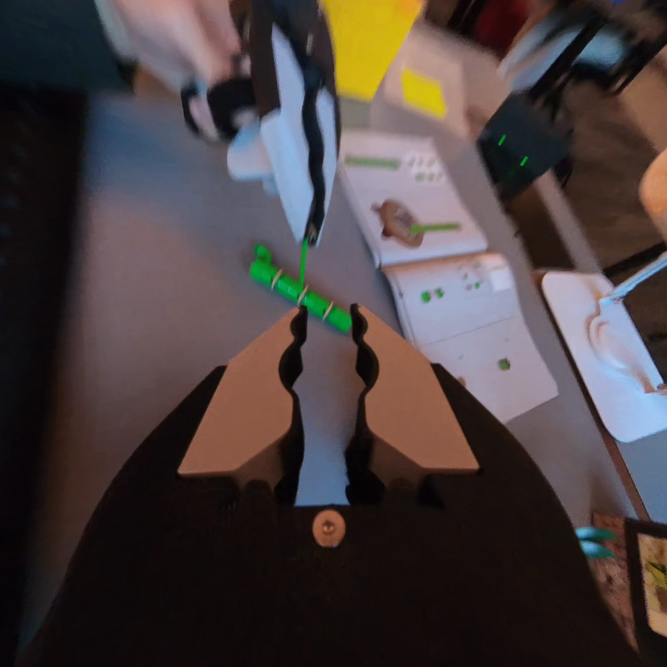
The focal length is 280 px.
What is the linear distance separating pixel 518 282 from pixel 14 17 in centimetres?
50.4

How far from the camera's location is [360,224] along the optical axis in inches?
12.24

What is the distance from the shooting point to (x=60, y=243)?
0.195 metres

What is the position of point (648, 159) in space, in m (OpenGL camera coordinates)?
(3.397, 1.878, -3.022)

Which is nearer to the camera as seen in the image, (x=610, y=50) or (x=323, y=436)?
(x=323, y=436)

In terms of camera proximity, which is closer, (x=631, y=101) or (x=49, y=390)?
(x=49, y=390)

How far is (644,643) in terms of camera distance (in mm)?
214

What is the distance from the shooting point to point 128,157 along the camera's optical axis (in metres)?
0.248

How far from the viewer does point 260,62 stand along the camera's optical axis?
0.465 feet

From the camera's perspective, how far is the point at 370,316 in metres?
0.123

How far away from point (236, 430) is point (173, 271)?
0.203 m

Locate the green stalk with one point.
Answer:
[299, 290]

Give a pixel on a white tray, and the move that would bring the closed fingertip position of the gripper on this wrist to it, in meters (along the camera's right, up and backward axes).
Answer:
[595,353], offset (0.348, -0.040, -0.217)

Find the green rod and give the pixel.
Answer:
(302,263)

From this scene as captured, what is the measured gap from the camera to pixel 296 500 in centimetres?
20.1

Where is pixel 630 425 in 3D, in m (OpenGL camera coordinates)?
(0.363, -0.113, -0.342)

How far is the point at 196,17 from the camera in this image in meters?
0.156

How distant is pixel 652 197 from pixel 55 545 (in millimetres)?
556

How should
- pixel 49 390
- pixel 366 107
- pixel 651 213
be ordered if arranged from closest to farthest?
1. pixel 49 390
2. pixel 651 213
3. pixel 366 107

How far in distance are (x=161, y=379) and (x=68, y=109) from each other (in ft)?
0.769
